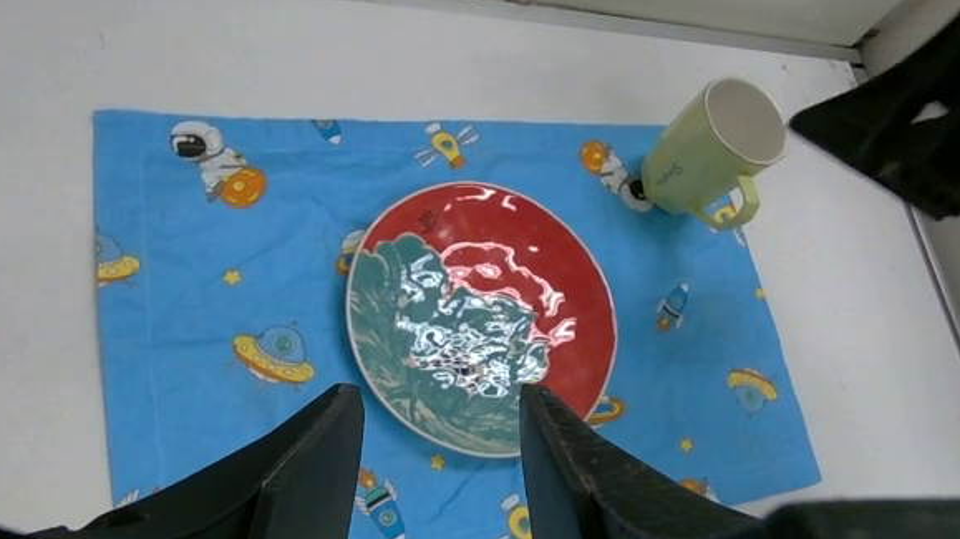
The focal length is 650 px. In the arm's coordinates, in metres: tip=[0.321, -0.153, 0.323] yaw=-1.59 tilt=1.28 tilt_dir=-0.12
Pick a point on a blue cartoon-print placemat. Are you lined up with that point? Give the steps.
Blue cartoon-print placemat: pixel (231, 219)
Going straight down, the gripper lands at: (305, 515)
Error right in the picture ≈ -0.071 m
Error up in the picture ≈ 0.204 m
Picture right, in the arm's axes = (cos(yaw), sin(yaw)) = (cos(-1.59), sin(-1.59)) = (-0.019, -1.000)
Picture up, in the arm's axes = (-sin(yaw), cos(yaw)) = (1.000, -0.019)
Move = error right · picture right + error up · picture up = -0.071 · (-0.019, -1.000) + 0.204 · (1.000, -0.019) = (0.205, 0.067) m
Goal = tip + move = (0.321, -0.153) + (0.205, 0.067) = (0.526, -0.086) m
Length of the move = √(0.205² + 0.067²) = 0.216 m
Lined up (within 0.02 m)? 0.216 ≥ 0.02, so no
